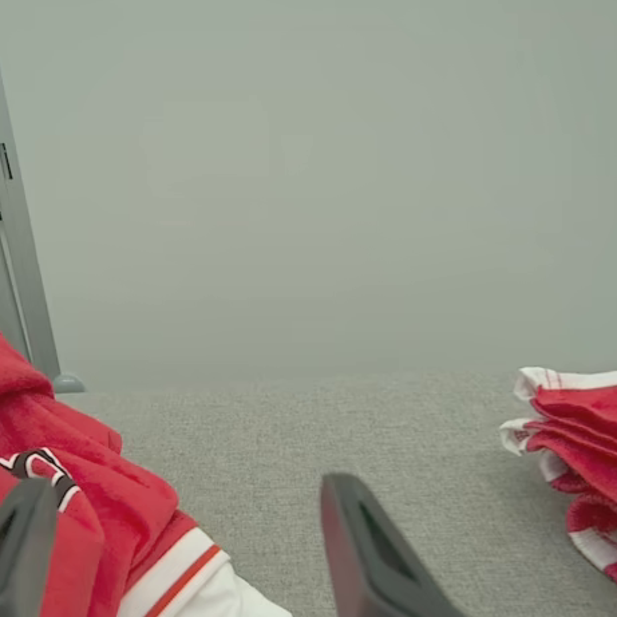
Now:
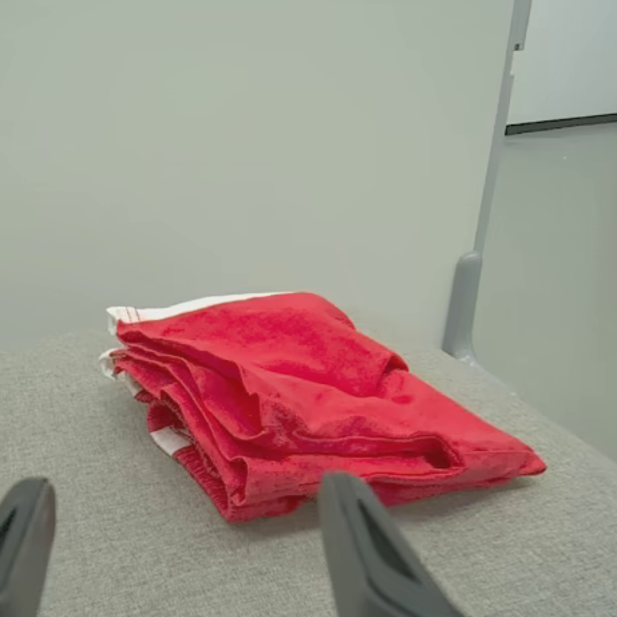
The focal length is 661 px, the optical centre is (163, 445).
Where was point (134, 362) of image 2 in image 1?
[569, 443]
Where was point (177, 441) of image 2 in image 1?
[607, 550]
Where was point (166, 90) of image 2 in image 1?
[530, 106]
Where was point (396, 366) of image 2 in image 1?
out of view
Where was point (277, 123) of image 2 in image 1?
out of view
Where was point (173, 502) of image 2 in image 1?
out of view
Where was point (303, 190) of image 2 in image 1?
out of view
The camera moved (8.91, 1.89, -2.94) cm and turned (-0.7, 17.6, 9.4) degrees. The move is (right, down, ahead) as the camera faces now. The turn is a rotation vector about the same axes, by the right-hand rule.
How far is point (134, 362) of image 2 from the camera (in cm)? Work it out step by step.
Match in image 1: (569, 443)
Lens distortion: small
With the camera's turn undone = (569, 443) rotated by (0.7, -17.6, -9.4) degrees = (323, 393)
Shift in x = 323 - 134 = 189 px
Pixels from centre = 323 - 163 = 160 px
Depth = (focal length · move right - pixels from centre · move ahead) / shift = (661 · 8.91 - 160 · (-2.94)) / 189 = (5889.51 - (-470.4)) / 189 = 6359.91 / 189 = 33.7 cm
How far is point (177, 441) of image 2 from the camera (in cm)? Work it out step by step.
Match in image 1: (607, 550)
Lens distortion: small
With the camera's turn undone = (607, 550) rotated by (0.7, -17.6, -9.4) degrees = (365, 479)
Shift in x = 365 - 177 = 188 px
Pixels from centre = 365 - 163 = 202 px
Depth = (focal length · move right - pixels from centre · move ahead) / shift = (661 · 8.91 - 202 · (-2.94)) / 188 = (5889.51 - (-593.88)) / 188 = 6483.39 / 188 = 34.5 cm
